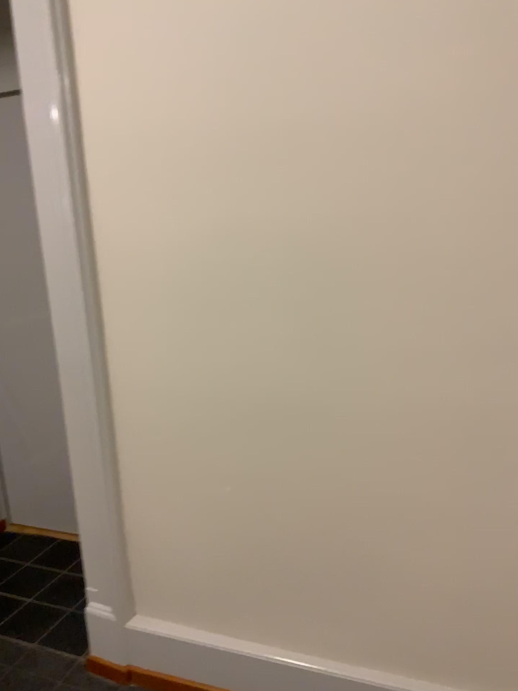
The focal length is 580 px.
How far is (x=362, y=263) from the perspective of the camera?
1.34m

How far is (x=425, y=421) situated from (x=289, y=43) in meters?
0.92

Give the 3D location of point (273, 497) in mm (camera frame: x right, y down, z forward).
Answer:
(38, 411, 1565)

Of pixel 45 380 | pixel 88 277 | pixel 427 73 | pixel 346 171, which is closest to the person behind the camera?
pixel 427 73

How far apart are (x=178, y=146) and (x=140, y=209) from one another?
20 centimetres

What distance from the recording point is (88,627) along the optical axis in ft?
6.21

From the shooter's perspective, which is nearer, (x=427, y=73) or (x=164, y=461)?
(x=427, y=73)

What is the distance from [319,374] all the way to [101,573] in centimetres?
99

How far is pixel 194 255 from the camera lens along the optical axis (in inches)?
58.9

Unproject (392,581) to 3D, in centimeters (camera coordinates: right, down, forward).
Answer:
(34, 61, 149)

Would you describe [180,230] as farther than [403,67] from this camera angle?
Yes

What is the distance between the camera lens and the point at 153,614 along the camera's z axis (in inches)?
72.4

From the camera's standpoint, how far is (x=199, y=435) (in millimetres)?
1607

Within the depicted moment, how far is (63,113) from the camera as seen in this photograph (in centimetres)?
150

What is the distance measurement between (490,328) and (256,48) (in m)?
0.83

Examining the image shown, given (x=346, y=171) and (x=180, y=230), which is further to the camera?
(x=180, y=230)

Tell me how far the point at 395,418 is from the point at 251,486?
0.45 metres

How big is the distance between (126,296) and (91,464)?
0.52 m

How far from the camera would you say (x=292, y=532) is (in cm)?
157

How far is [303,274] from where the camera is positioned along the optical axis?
4.60 ft

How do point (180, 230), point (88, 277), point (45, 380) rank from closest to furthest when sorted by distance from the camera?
point (180, 230), point (88, 277), point (45, 380)

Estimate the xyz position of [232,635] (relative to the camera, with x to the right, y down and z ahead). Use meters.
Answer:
(-0.08, 0.86, 1.71)

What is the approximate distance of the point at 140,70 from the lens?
1439mm
